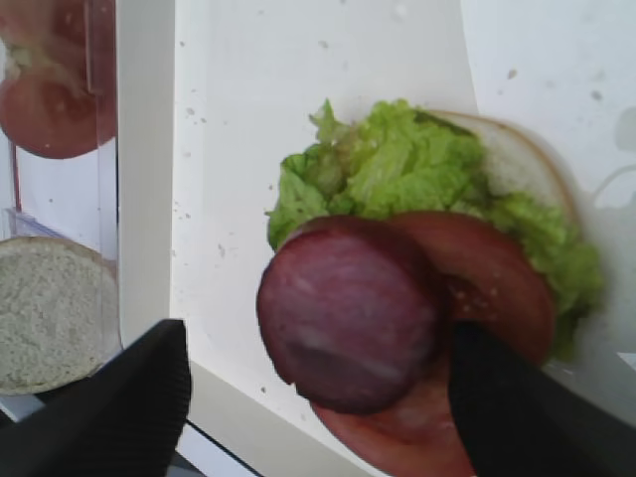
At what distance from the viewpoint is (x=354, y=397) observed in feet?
0.439

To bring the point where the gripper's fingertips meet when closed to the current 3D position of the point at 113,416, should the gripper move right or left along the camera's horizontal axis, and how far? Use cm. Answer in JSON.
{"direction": "left", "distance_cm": 3.4}

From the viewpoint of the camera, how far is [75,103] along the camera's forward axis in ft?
0.754

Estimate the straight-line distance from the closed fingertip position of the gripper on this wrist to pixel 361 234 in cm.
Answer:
3.2

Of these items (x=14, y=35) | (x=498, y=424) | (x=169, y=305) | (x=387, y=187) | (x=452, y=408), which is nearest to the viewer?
(x=498, y=424)

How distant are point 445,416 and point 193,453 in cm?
19.0

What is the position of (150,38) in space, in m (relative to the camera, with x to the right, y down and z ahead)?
(-0.076, -0.083, 0.219)

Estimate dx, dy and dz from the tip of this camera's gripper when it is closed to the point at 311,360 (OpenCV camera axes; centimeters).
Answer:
(-0.2, 0.6, 1.8)

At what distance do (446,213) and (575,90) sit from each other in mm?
47

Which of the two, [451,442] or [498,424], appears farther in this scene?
[451,442]

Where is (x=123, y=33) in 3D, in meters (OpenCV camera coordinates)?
(-0.086, -0.083, 0.213)

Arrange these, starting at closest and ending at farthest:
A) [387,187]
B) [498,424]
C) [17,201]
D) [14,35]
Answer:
[498,424] < [387,187] < [14,35] < [17,201]

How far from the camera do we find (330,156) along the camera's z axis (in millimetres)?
150

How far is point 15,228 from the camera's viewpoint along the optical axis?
36.1cm

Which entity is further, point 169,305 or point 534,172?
point 169,305

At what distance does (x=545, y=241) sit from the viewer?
12.1 centimetres

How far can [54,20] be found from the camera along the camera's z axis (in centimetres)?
21.7

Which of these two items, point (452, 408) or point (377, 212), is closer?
point (452, 408)

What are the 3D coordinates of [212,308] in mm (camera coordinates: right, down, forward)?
(-54, 42, 241)

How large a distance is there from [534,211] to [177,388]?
95 mm

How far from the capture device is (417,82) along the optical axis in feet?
0.511

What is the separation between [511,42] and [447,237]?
0.198 ft

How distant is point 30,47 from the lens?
213 millimetres

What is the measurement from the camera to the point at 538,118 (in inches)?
5.36

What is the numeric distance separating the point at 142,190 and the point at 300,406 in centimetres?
12.6

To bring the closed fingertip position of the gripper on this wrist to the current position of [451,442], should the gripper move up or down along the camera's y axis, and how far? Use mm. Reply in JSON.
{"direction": "down", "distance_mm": 31}

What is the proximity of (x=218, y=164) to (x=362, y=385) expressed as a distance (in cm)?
12.8
